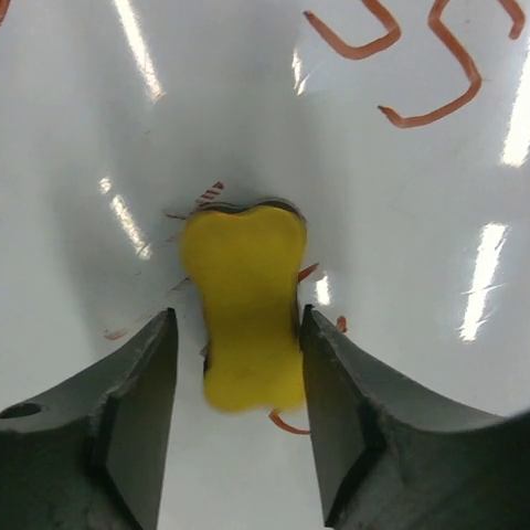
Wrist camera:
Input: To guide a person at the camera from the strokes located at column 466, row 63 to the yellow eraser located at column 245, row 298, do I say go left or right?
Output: left
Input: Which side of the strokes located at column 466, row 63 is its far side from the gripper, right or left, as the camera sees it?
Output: right
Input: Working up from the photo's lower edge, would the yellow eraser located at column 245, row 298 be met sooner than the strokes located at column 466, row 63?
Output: yes
